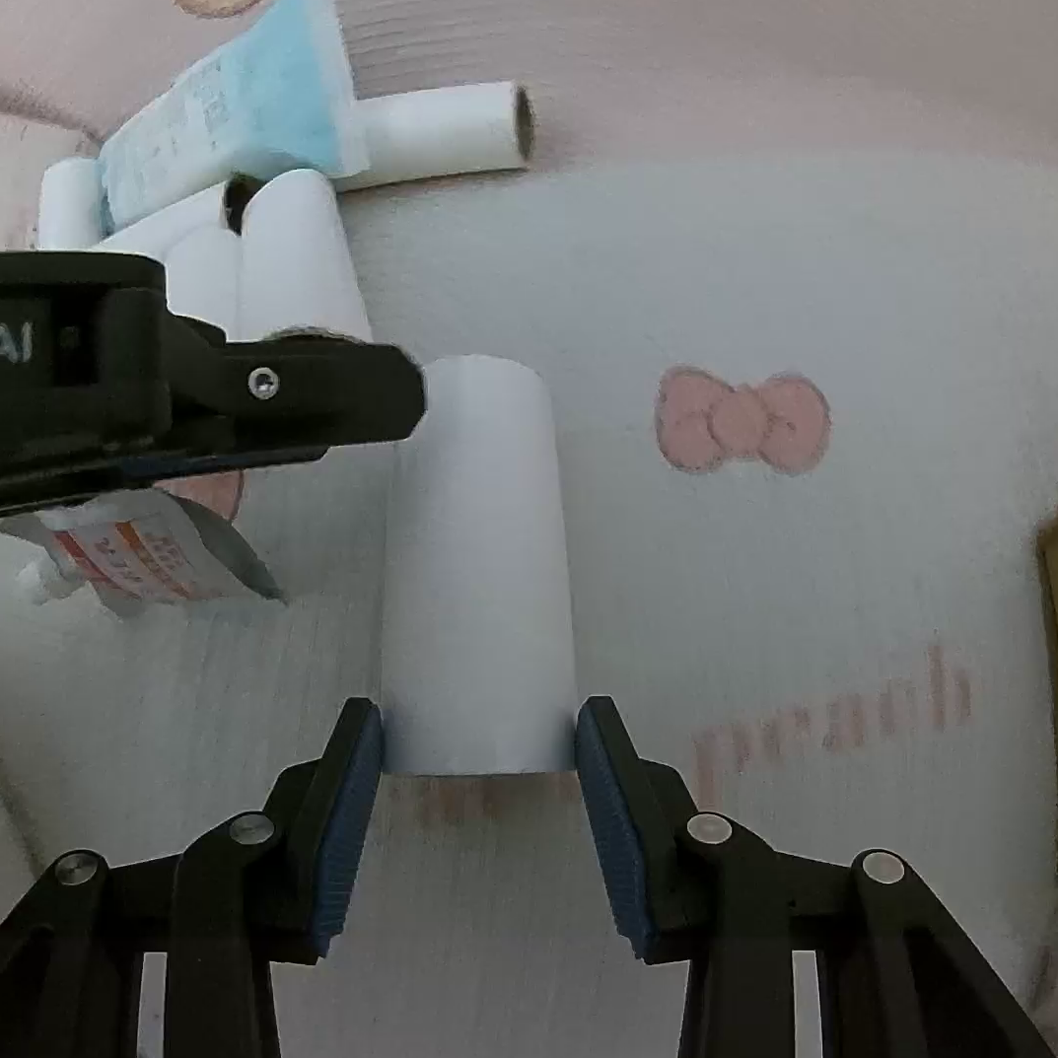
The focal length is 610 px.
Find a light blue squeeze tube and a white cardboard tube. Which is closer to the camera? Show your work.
Light blue squeeze tube: at (264, 108), depth ≈ 18.7 cm
White cardboard tube: at (478, 629), depth ≈ 11.5 cm
Depths: 11.5 < 18.7
Answer: white cardboard tube
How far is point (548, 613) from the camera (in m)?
0.122
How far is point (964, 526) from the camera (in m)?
0.133
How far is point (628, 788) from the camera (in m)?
0.086
